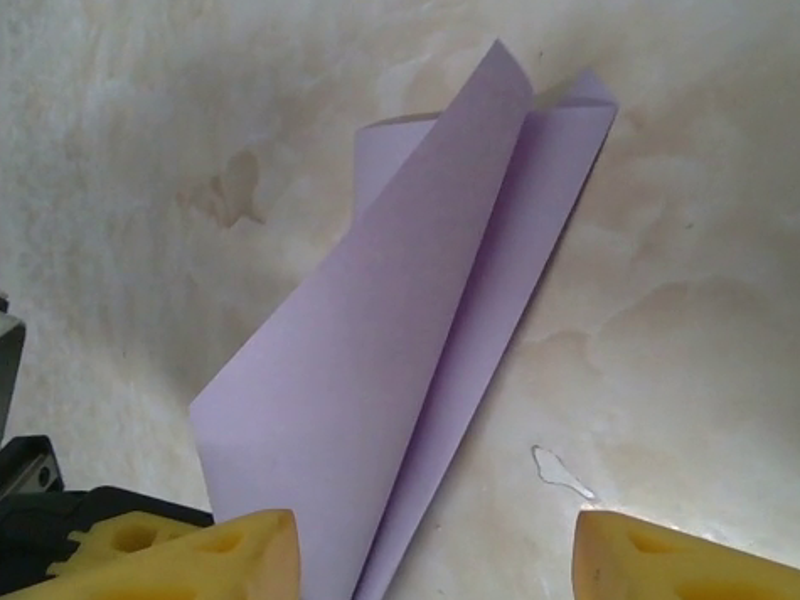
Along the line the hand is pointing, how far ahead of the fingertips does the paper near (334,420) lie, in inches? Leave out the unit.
1.8
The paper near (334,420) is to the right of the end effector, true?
no
